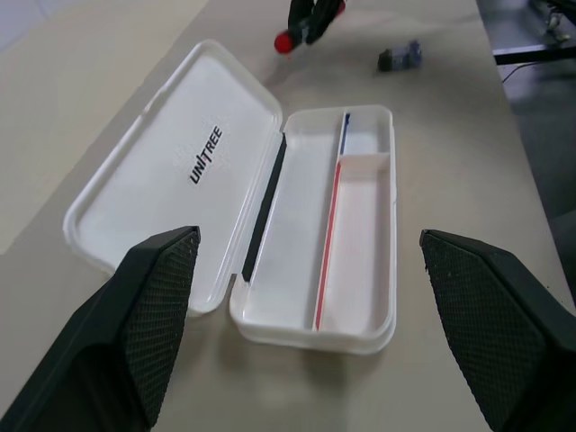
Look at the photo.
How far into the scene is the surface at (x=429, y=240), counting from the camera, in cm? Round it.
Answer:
about 10 centimeters
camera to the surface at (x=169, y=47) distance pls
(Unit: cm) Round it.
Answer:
about 46 centimeters
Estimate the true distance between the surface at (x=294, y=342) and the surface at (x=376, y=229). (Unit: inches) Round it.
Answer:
about 3 inches
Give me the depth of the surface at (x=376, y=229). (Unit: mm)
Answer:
about 220 millimeters
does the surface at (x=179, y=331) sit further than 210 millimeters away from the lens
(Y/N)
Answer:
N
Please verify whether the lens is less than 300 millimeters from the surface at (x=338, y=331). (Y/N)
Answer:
Y
